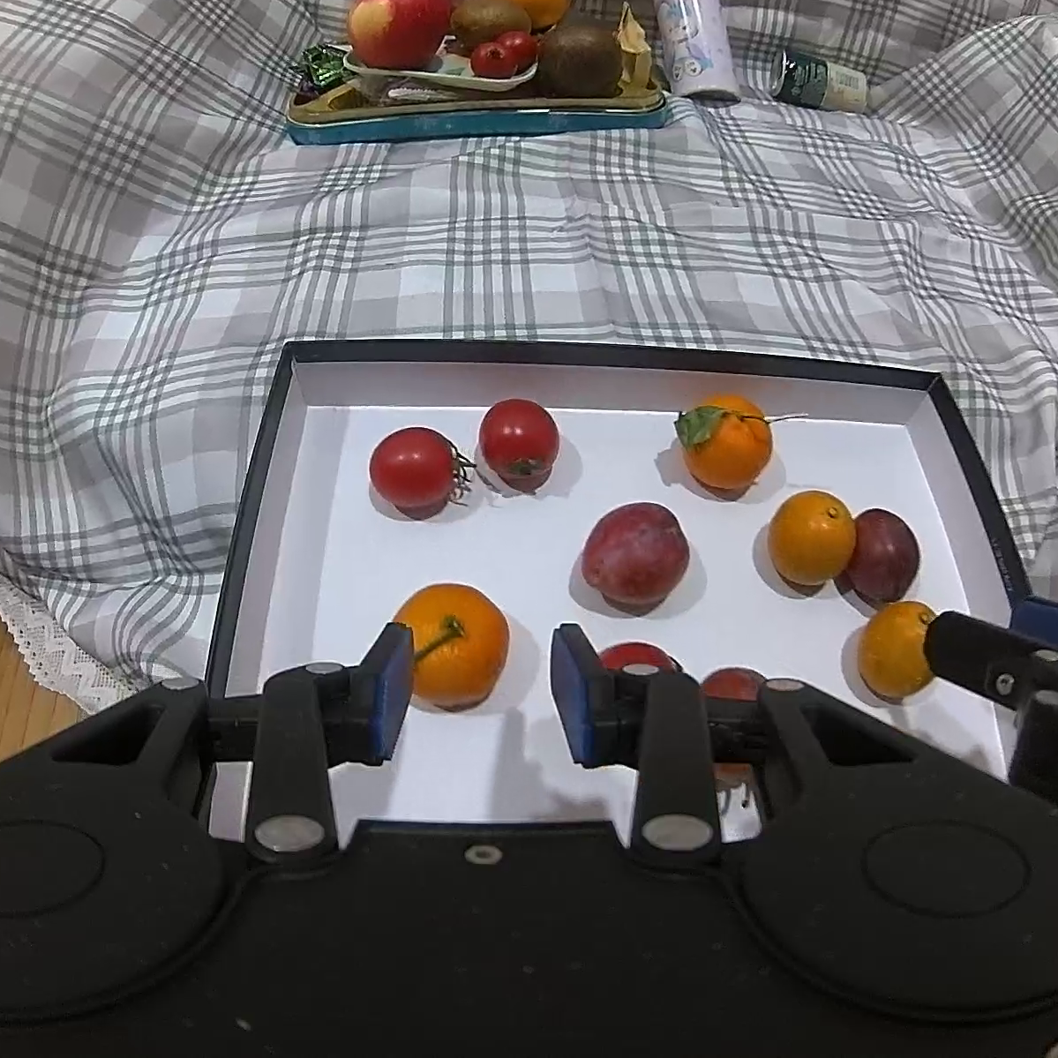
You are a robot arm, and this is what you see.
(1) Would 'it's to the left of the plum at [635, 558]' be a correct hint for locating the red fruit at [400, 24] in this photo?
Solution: Yes
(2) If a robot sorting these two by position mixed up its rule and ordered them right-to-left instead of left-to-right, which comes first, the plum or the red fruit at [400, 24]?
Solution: The plum
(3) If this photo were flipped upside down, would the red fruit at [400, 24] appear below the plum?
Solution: Yes
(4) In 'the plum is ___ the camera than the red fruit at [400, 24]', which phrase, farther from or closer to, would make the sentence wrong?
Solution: Farther from
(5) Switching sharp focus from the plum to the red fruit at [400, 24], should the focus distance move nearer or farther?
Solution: Farther
